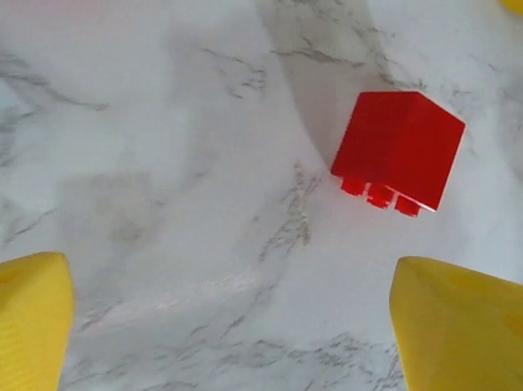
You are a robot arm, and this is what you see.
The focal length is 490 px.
Looking at the red cube at x=397, y=151, how wide is it?

About 4.4 cm

